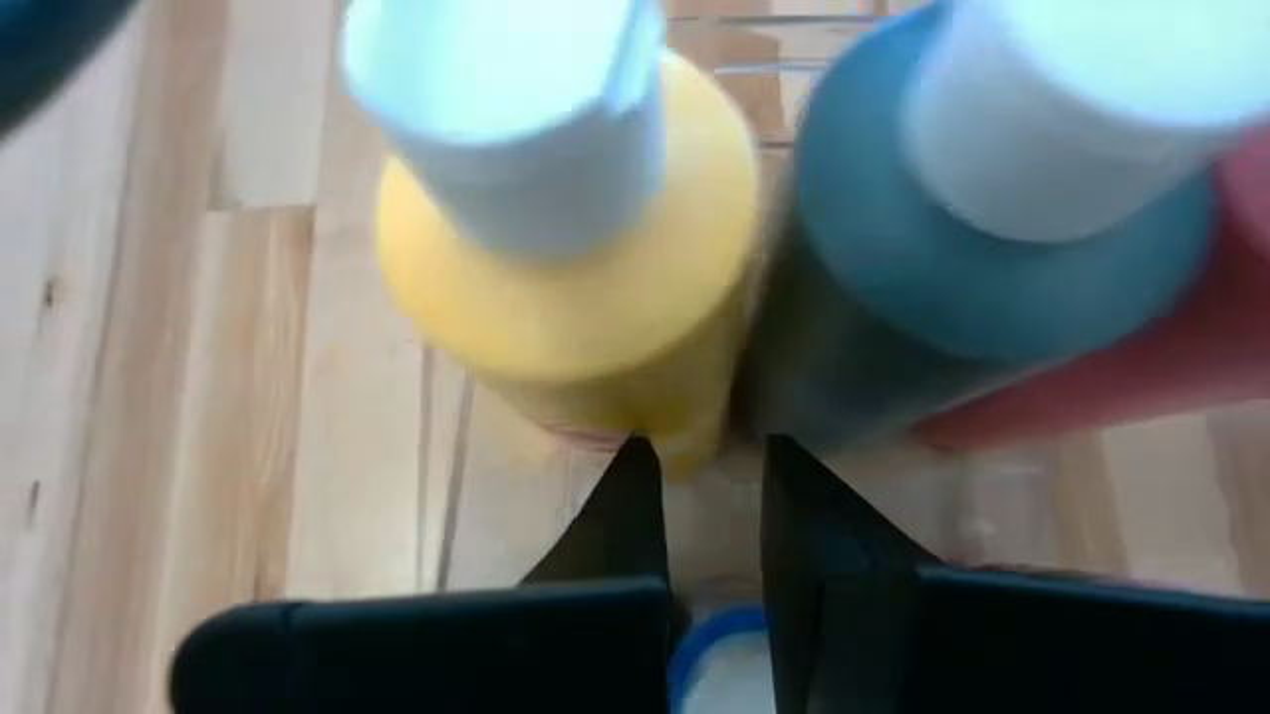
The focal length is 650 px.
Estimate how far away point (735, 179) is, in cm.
7.9
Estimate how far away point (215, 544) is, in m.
0.215
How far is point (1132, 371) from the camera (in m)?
0.110
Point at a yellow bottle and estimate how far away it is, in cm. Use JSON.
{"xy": [576, 147], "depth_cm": 5.6}
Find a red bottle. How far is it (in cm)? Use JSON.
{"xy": [1187, 365], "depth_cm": 9.9}
